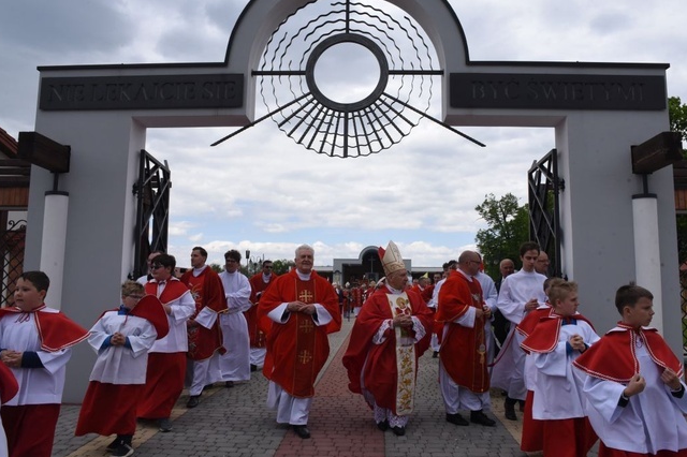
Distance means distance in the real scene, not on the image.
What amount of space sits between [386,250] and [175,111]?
3.49 meters

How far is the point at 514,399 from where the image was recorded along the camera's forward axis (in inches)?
273

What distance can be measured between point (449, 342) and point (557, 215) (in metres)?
2.29

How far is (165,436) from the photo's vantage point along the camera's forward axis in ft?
19.9

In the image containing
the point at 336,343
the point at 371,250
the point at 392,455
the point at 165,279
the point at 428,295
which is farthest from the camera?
the point at 371,250

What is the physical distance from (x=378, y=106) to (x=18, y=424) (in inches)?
216

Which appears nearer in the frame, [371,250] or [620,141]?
[620,141]

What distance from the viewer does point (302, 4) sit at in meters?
8.10

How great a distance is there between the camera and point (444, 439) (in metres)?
5.95

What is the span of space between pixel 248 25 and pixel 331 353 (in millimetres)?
7871

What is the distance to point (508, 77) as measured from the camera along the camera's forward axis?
24.8 ft

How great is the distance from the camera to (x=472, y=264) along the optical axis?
6849 mm

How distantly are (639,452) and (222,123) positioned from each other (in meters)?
6.35

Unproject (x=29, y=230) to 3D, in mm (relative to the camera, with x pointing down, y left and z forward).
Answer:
(21, 4049, 7515)

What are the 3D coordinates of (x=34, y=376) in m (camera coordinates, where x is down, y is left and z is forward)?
(1.07, 2.23, 4.22)

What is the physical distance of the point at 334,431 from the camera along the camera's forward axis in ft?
20.4

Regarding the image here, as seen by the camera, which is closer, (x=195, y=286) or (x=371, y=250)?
(x=195, y=286)

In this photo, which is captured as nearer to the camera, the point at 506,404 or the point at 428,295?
the point at 506,404

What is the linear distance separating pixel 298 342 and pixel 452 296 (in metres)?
1.83

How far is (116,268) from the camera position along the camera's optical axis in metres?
7.48

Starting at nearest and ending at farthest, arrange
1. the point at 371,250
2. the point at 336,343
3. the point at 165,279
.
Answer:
the point at 165,279 < the point at 336,343 < the point at 371,250

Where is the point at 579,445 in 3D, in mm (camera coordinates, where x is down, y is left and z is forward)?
(1730, -1876, 4572)

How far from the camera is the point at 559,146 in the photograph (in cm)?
770
